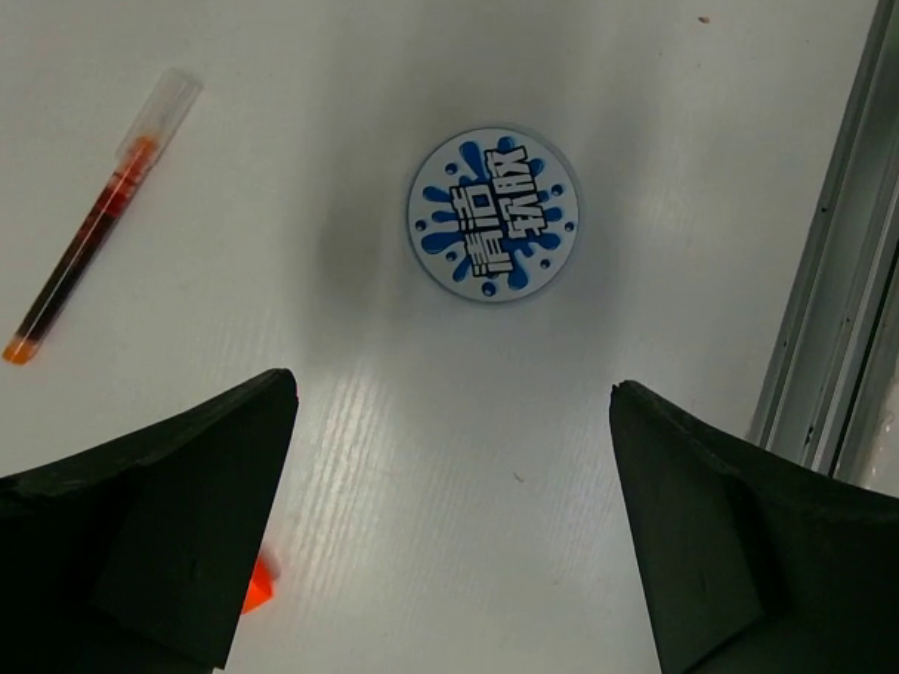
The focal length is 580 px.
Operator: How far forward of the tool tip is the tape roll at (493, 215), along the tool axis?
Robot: 7.5 cm
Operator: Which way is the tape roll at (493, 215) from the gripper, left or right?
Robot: right
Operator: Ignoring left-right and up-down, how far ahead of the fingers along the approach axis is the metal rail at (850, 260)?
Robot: 12.8 cm
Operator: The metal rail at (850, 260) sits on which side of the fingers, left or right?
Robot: right
